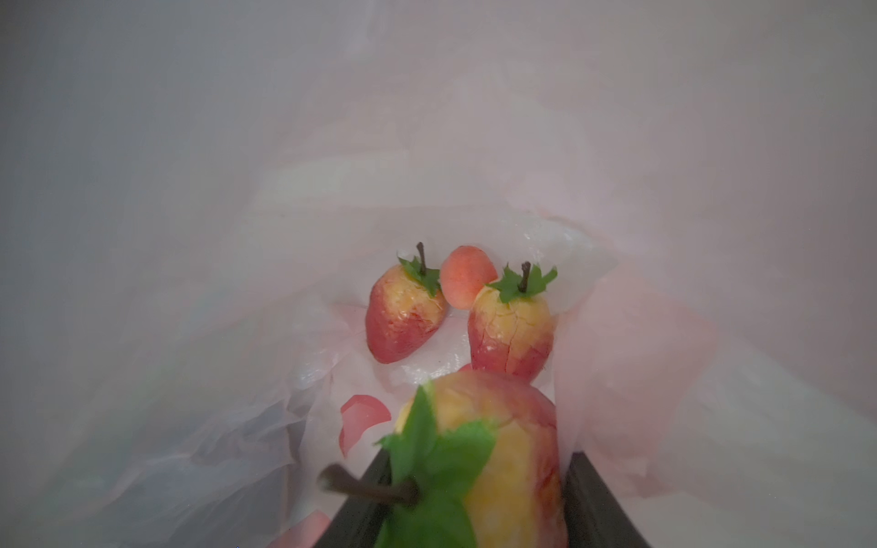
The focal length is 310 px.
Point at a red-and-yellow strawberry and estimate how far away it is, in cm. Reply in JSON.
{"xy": [406, 311], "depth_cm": 21.4}
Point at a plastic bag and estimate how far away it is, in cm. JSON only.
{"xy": [671, 128], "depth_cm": 23.2}
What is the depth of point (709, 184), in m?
0.21
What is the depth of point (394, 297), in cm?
21.6
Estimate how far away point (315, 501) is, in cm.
21.4
